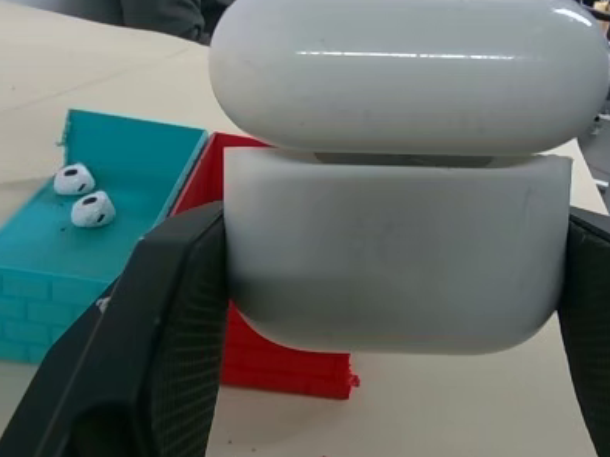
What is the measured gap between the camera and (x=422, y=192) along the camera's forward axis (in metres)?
0.081

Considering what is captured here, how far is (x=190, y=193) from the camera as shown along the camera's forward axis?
0.963 feet

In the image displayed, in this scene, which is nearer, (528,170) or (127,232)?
(528,170)

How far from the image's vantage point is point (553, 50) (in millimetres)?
74

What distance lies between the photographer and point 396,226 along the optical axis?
3.23 inches

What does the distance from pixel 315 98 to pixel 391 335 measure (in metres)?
0.035

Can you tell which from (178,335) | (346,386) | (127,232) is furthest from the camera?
(127,232)

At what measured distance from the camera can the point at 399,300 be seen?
0.276 feet

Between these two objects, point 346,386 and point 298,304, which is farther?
point 346,386

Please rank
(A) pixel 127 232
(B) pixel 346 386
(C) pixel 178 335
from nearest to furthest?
(C) pixel 178 335 → (B) pixel 346 386 → (A) pixel 127 232

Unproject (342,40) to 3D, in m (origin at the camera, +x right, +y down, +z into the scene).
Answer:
(0.005, -0.024, 0.076)

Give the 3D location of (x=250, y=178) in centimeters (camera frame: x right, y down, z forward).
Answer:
(-0.8, -0.7, 8.4)

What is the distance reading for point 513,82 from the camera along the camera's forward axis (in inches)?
2.92

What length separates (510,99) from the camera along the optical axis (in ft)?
0.246

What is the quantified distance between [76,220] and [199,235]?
0.791 ft

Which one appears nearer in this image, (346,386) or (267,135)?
(267,135)

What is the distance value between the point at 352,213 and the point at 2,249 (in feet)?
0.843

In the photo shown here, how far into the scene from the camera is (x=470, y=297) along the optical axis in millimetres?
83

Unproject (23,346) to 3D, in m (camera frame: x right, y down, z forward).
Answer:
(-0.098, 0.041, 0.220)

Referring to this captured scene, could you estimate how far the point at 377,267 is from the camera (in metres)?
0.084

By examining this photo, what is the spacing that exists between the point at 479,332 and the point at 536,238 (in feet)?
0.050

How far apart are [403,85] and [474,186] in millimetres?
17

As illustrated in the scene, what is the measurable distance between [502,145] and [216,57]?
1.58 inches
